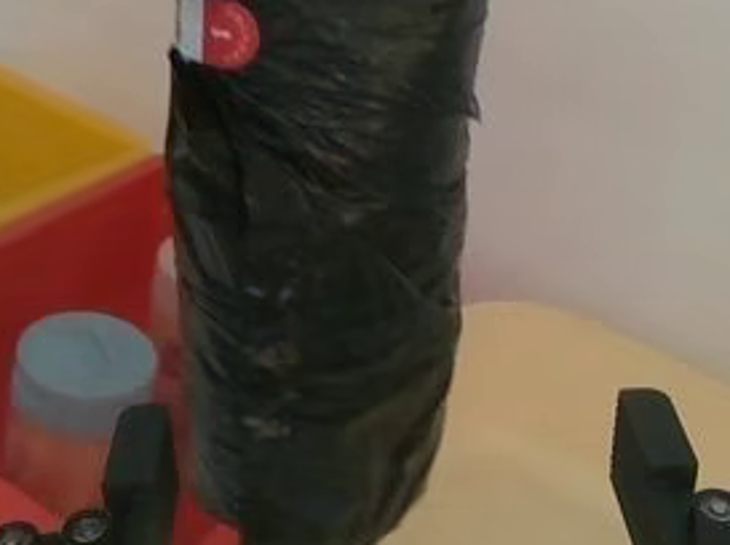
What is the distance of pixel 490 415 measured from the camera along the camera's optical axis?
46.0 centimetres

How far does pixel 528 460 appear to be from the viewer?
0.459m

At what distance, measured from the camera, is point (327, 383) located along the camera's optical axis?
0.190 meters

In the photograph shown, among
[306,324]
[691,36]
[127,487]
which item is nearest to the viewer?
[127,487]

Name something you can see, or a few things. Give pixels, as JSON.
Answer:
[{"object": "red-and-white label", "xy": [217, 33]}]

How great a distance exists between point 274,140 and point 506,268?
354 millimetres

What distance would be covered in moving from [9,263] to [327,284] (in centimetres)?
28.3

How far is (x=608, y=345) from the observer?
467 millimetres

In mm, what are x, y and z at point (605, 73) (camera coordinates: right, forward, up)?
(103, 450, 86)

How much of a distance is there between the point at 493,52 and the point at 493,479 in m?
0.188

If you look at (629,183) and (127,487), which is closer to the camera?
(127,487)

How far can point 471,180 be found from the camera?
0.503 metres

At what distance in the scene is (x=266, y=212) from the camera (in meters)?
0.173

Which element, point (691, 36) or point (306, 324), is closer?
point (306, 324)

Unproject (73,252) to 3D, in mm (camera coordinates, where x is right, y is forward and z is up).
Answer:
(-127, 458, 9)

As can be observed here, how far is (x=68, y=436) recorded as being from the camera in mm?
350

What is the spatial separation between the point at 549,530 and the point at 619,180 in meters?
0.152

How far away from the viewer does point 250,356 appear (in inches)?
7.38
